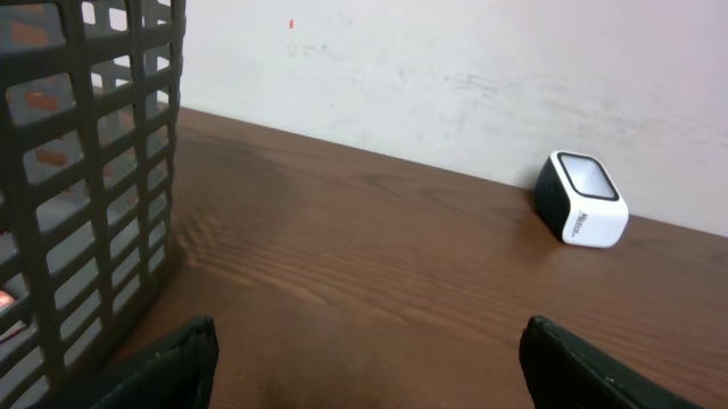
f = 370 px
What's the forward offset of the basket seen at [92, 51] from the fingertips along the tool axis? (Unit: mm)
about 83 mm
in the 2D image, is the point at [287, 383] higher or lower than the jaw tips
lower
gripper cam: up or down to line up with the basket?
up
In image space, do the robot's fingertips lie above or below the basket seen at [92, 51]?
below
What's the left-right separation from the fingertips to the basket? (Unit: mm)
left: 106 mm
